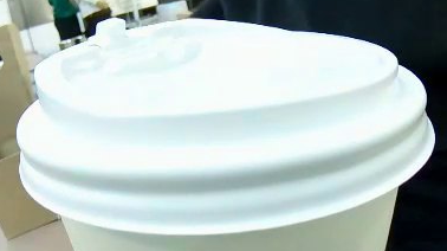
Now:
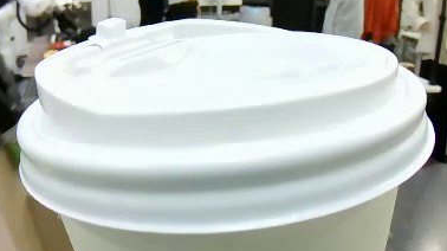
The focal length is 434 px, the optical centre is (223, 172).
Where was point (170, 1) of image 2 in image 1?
[84, 15]
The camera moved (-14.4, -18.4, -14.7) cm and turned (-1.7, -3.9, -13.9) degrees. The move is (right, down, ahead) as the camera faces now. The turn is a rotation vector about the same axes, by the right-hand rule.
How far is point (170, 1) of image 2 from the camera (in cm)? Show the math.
Match in image 1: (84, 15)
Lens distortion: too large to triangulate
Depth ≈ 378.8 cm
